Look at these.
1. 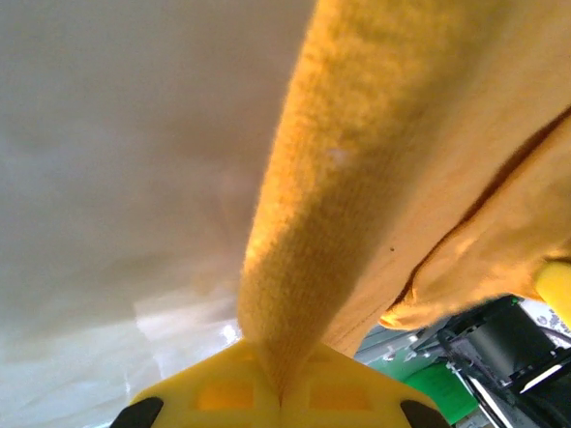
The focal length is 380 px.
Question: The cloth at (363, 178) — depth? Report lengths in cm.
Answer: 6.1 centimeters

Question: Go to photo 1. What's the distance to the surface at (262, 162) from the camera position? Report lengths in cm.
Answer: 7.0 centimeters

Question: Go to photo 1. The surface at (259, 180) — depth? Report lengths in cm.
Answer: 7.3 centimeters

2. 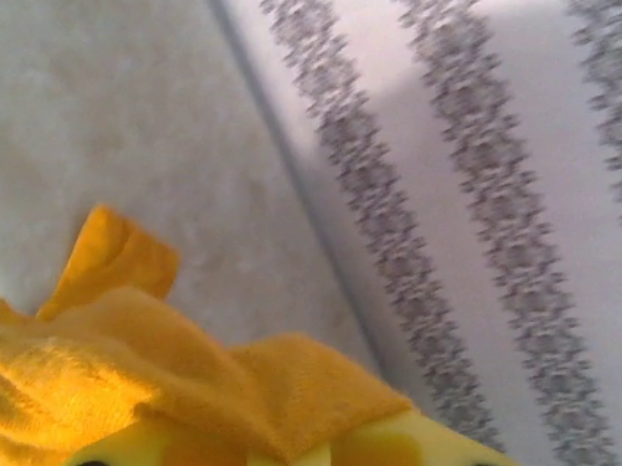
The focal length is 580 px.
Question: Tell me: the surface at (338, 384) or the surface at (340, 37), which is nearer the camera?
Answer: the surface at (338, 384)

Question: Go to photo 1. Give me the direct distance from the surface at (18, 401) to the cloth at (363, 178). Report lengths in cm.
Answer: 10.1 centimeters

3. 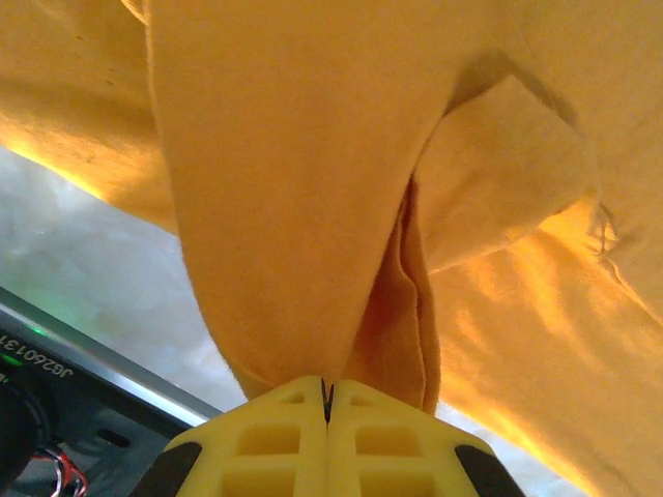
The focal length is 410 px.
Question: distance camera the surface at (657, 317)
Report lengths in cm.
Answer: 19.4 centimeters

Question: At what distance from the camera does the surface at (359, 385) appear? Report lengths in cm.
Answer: 8.5 centimeters

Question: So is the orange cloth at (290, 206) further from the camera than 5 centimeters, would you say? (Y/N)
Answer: Y

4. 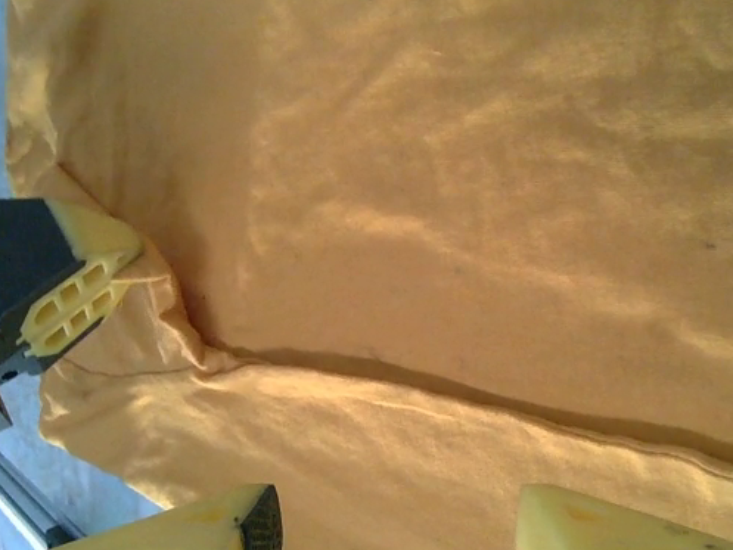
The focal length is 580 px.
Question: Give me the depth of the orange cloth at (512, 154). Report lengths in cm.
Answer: 16.5 centimeters

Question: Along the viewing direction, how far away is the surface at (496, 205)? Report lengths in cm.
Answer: 17.1 centimeters

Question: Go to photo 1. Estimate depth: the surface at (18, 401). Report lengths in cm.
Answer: 9.3 centimeters

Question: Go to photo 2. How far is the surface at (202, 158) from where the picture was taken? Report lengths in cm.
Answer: 52.9 centimeters

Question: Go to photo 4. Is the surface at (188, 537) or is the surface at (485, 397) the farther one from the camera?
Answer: the surface at (485, 397)

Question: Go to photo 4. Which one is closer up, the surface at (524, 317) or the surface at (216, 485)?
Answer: the surface at (524, 317)

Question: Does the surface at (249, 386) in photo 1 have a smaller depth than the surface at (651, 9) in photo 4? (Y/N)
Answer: Y

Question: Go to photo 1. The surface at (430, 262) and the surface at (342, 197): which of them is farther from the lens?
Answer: the surface at (430, 262)

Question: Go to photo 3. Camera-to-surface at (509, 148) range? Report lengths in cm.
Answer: 13.7 centimeters

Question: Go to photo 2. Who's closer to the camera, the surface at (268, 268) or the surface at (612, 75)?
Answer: the surface at (612, 75)

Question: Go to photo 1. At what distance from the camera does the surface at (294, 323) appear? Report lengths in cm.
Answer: 7.2 centimeters

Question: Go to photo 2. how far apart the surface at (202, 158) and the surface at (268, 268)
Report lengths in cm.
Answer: 13.4 centimeters

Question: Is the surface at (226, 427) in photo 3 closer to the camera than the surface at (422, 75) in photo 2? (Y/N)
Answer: Y

